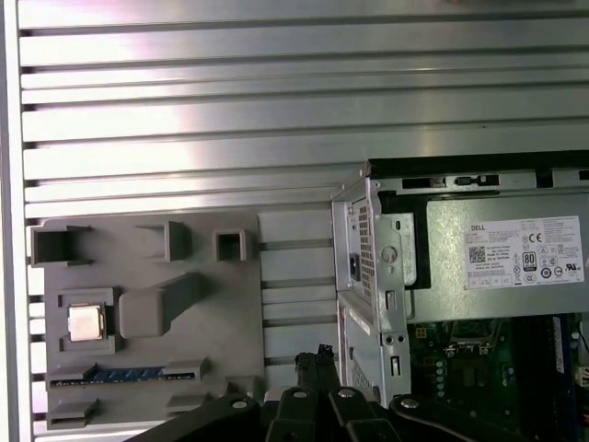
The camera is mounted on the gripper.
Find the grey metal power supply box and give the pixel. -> (442, 277)
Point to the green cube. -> can't see any green cube
